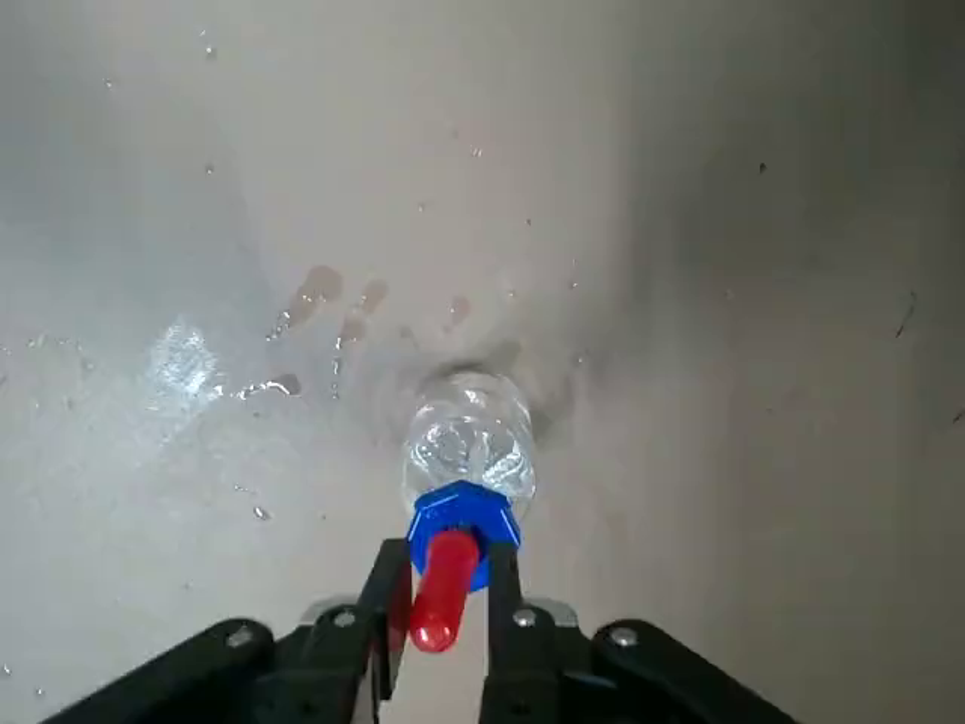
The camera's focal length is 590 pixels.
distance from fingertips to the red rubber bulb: 0.6 inches
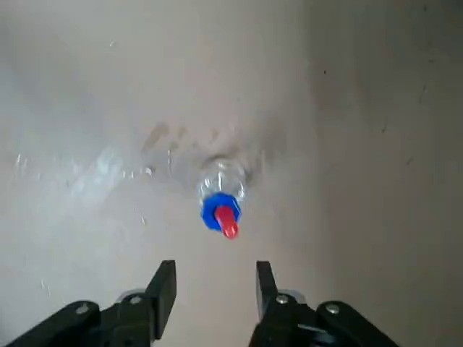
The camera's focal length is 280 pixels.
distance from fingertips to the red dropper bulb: 3.4 inches
